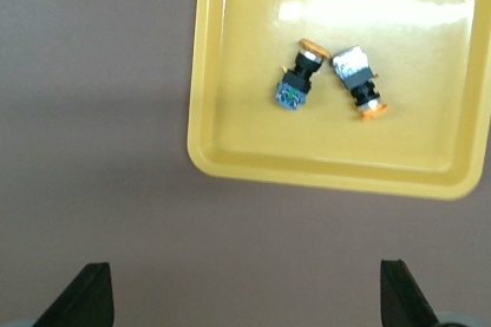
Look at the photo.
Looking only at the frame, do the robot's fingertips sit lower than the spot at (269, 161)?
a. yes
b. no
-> a.
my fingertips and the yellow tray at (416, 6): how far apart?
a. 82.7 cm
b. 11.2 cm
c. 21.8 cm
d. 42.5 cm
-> d.
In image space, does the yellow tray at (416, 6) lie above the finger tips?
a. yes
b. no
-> a.
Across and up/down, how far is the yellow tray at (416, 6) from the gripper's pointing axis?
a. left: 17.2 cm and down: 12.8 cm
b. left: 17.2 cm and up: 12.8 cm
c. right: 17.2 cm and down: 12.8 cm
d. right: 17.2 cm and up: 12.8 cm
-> d.
